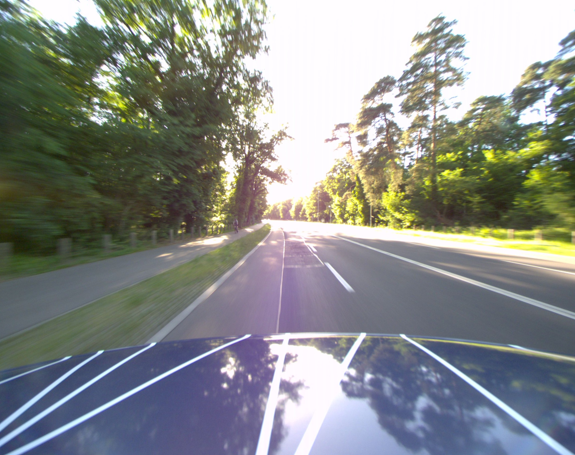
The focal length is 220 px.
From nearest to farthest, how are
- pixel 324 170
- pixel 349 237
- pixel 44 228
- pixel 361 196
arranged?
1. pixel 44 228
2. pixel 349 237
3. pixel 361 196
4. pixel 324 170

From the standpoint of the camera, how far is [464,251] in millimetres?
10156

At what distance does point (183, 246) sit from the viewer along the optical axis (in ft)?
45.5

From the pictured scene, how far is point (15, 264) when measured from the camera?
6.61 metres

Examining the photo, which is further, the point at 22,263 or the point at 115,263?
the point at 115,263

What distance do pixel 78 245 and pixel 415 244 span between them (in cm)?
1666

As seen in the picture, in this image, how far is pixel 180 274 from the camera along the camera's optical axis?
690cm

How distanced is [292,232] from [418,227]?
14.5 metres

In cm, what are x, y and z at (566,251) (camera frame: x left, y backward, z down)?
(-1191, -952, 102)

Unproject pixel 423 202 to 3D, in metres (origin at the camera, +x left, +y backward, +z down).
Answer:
(-17.30, -28.28, -3.15)

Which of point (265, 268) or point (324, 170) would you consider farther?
point (324, 170)

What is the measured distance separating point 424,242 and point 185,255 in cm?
1369

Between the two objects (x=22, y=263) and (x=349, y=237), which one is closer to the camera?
(x=22, y=263)

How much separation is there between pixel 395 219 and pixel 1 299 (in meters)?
33.4

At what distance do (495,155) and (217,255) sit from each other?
133ft

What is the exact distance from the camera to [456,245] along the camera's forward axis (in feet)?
40.5

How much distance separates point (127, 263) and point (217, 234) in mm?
14247

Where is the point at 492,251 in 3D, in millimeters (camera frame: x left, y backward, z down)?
(-9263, -10108, 1062)

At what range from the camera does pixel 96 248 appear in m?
10.1

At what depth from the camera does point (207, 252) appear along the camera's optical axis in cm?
1157

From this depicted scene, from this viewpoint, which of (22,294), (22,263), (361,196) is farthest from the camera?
(361,196)

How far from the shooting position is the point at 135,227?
1231 centimetres

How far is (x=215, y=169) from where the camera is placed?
20043mm
